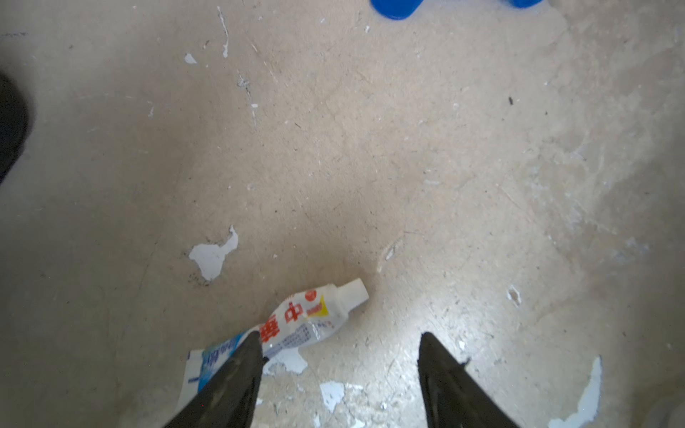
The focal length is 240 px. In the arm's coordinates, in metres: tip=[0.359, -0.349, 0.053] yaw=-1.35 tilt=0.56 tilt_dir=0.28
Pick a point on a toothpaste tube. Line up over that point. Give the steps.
Toothpaste tube: at (300, 326)
Going straight down, the gripper lands at: (342, 323)
Error right in the image ~ -0.022 m
Error up in the image ~ -0.002 m
Image right, in the arm's axes = (cos(yaw), sin(yaw)) = (cos(-1.35), sin(-1.35)) = (0.219, -0.976)
Image up, in the arm's axes = (-sin(yaw), cos(yaw)) = (0.976, 0.219)
Move = error right * image right + error up * image up = -0.022 * (0.219, -0.976) + (-0.002) * (0.976, 0.219) = (-0.007, 0.021) m
Goal = tip + move = (0.359, -0.349) + (-0.007, 0.021) = (0.352, -0.328) m
Length of the move = sqrt((-0.007)**2 + 0.021**2) = 0.022 m
Lined up already (within 0.02 m)? 0.022 >= 0.02, so no
